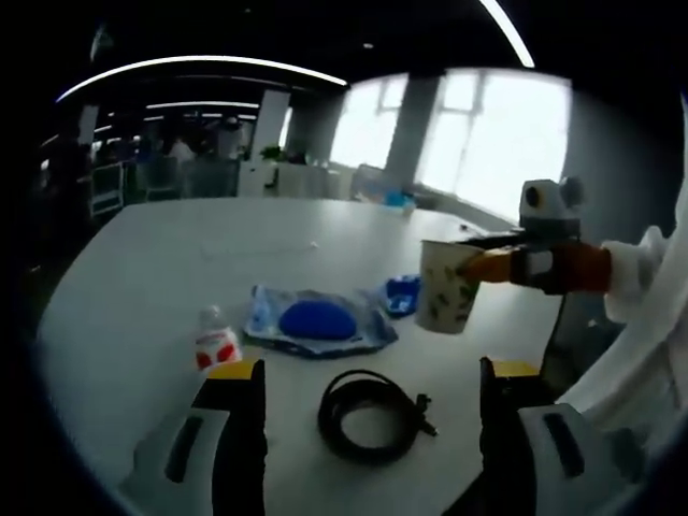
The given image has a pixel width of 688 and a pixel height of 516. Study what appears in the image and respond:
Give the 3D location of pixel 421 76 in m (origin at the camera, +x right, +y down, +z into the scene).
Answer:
(0.781, -2.655, 2.343)

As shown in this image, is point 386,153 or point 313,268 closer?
point 313,268

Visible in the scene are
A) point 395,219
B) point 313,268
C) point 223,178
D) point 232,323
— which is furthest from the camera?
point 223,178

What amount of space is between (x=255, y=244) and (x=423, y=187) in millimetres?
2550

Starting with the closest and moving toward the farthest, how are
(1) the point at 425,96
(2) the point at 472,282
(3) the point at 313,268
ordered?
(2) the point at 472,282, (3) the point at 313,268, (1) the point at 425,96

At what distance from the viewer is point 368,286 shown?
1.550 ft

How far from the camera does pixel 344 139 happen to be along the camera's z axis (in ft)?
12.513

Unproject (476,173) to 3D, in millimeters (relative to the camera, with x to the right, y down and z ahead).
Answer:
(1206, -1001, 2154)

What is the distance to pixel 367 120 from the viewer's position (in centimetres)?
333.8

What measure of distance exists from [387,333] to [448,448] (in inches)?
7.36

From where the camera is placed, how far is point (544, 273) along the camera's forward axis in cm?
16.8

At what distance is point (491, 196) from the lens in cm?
206.5

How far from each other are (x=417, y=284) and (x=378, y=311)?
0.481 ft

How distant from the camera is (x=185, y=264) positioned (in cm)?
36.2

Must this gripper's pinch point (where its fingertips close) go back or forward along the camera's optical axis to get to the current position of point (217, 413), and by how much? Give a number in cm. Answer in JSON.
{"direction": "back", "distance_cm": 7.2}

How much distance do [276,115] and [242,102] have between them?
0.998 m

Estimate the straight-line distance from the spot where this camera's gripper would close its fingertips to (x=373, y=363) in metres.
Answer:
0.182

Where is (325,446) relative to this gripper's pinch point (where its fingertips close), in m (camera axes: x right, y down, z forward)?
(-0.037, 0.125, 0.043)

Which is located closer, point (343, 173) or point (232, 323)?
point (232, 323)

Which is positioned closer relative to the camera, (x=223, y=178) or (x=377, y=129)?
(x=223, y=178)

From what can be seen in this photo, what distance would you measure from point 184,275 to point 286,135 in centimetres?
592.6

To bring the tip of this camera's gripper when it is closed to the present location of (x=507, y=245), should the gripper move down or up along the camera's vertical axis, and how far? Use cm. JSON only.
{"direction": "up", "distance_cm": 7.4}

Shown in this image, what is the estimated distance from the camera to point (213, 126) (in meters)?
1.743

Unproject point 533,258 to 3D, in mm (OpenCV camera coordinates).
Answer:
(149, -6, 165)

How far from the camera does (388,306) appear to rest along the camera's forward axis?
397 mm

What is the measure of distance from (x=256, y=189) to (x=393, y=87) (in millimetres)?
2641

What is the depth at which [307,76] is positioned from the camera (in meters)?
3.456
